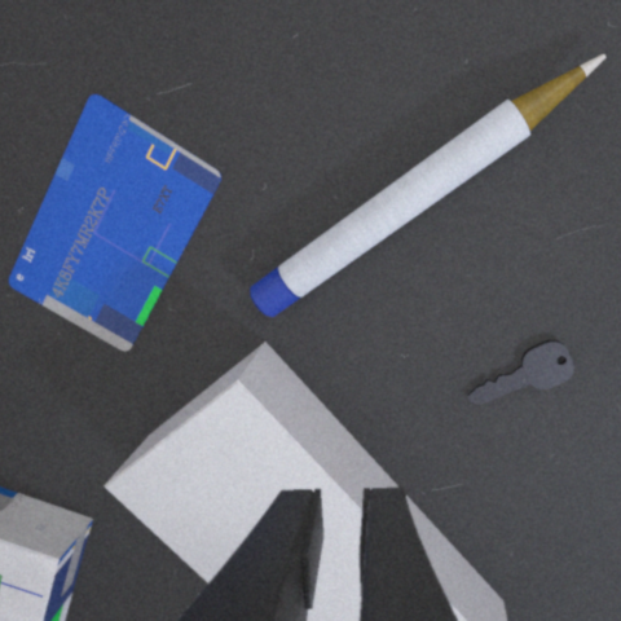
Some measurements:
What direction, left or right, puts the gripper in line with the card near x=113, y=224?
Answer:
Left.
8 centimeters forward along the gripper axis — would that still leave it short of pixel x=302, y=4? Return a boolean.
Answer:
True
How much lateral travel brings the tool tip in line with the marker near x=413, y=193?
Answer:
Right by 17 millimeters.
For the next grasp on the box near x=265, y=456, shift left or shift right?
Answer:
Left.
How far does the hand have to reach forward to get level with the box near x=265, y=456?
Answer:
Around 82 millimeters.
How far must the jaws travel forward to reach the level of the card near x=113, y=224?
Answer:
Around 123 millimeters.
